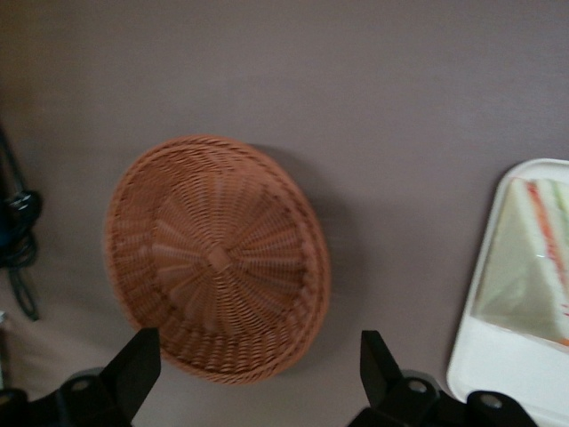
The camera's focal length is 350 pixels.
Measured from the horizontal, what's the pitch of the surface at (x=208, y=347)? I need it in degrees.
61°
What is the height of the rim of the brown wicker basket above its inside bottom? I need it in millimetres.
43 mm
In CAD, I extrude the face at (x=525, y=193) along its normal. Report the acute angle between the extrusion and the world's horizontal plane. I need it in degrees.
85°
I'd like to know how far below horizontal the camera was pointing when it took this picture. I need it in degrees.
68°
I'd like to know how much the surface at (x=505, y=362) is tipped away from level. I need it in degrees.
2°
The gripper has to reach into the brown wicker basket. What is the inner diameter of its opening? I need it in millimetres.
273 mm
